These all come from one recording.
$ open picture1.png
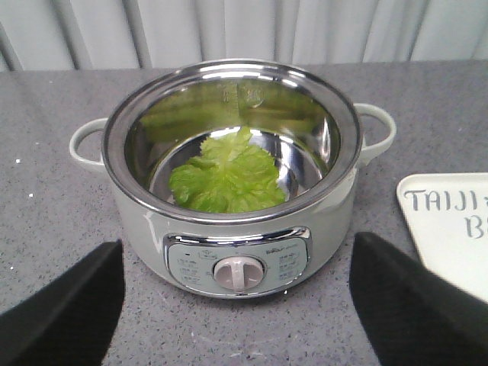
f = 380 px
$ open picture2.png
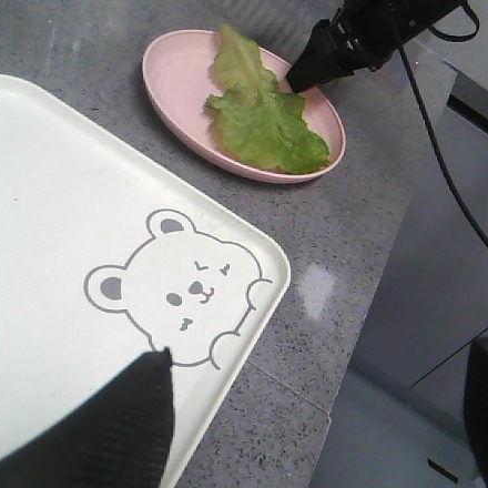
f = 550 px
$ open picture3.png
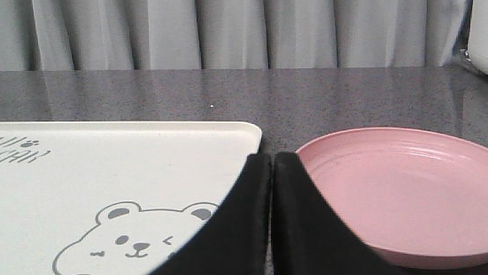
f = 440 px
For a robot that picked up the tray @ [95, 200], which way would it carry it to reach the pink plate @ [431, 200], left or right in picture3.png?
right
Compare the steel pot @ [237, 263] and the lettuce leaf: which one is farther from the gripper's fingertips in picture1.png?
the lettuce leaf
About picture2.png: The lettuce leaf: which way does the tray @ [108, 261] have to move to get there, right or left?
right
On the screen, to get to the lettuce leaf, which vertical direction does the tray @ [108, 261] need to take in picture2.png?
up
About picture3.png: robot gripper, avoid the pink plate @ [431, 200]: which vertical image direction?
up
